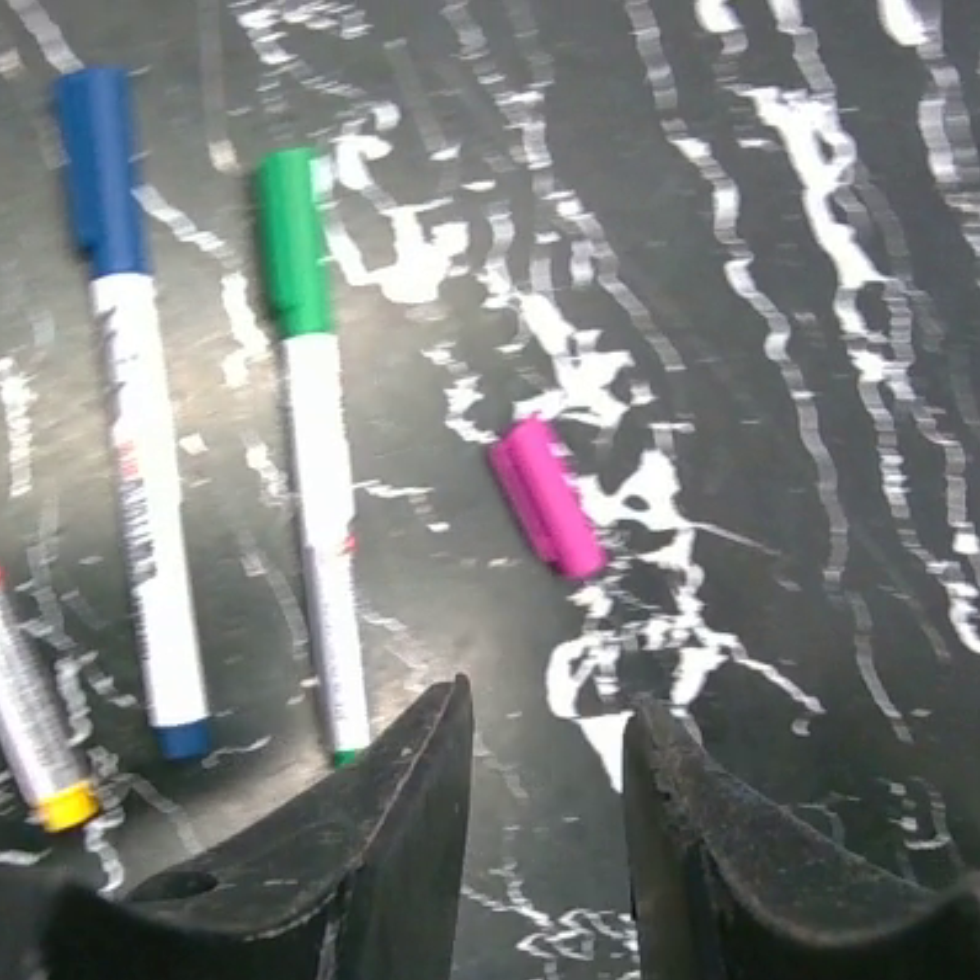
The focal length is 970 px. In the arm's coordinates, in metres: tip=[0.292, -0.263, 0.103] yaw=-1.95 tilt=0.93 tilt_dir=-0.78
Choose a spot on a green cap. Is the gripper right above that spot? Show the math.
Green cap: at (289, 210)
Going straight down, the gripper lands at: (371, 659)
Offset right in the picture ≈ -0.022 m
Offset up in the picture ≈ 0.098 m
Picture right, in the arm's axes = (cos(yaw), sin(yaw)) = (cos(-1.95), sin(-1.95)) = (-0.370, -0.929)
Picture up, in the arm's axes = (-sin(yaw), cos(yaw)) = (0.929, -0.370)
Move = offset right * picture right + offset up * picture up = -0.022 * (-0.370, -0.929) + 0.098 * (0.929, -0.370) = (0.099, -0.016) m
Goal = tip + move = (0.292, -0.263) + (0.099, -0.016) = (0.391, -0.279) m
Length of the move = sqrt(0.099^2 + (-0.016)^2) = 0.100 m
Lined up (within 0.02 m)? 0.100 >= 0.02, so no
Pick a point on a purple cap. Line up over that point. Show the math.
Purple cap: at (535, 481)
Going straight down, the gripper lands at: (371, 659)
Offset right in the picture ≈ 0.038 m
Offset up in the picture ≈ 0.043 m
Picture right, in the arm's axes = (cos(yaw), sin(yaw)) = (cos(-1.95), sin(-1.95)) = (-0.370, -0.929)
Picture up, in the arm's axes = (-sin(yaw), cos(yaw)) = (0.929, -0.370)
Move = offset right * picture right + offset up * picture up = 0.038 * (-0.370, -0.929) + 0.043 * (0.929, -0.370) = (0.026, -0.051) m
Goal = tip + move = (0.292, -0.263) + (0.026, -0.051) = (0.318, -0.314) m
Length of the move = sqrt(0.026^2 + (-0.051)^2) = 0.057 m
Already lined up (within 0.02 m)? 0.057 >= 0.02, so no
